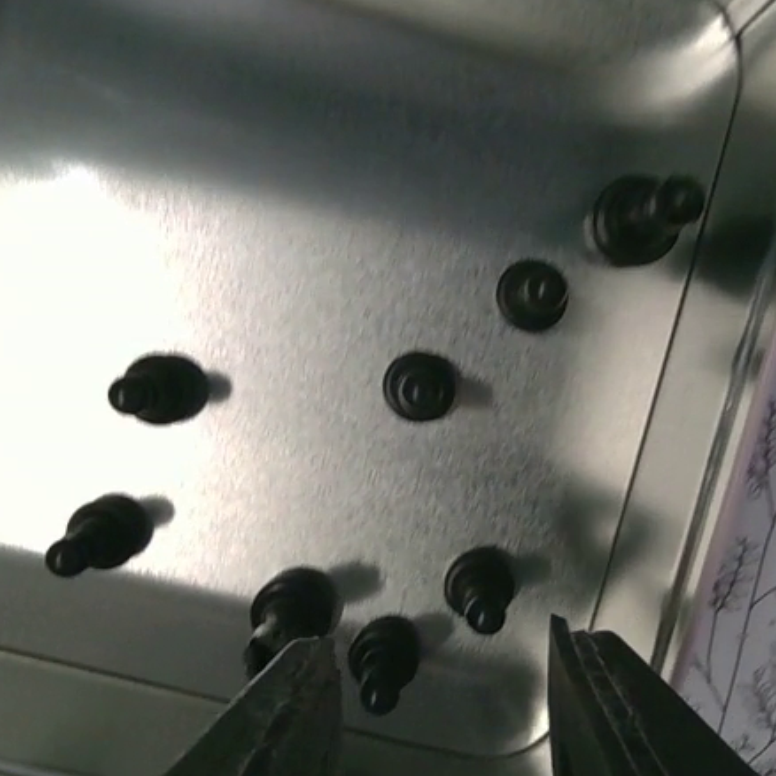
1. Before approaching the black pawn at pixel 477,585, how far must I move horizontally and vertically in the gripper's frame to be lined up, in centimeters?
Right 0.3 centimeters / down 3.7 centimeters.
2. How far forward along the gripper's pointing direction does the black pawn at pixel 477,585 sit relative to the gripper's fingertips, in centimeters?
6.4 centimeters.
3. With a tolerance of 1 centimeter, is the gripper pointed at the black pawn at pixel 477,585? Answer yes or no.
No.
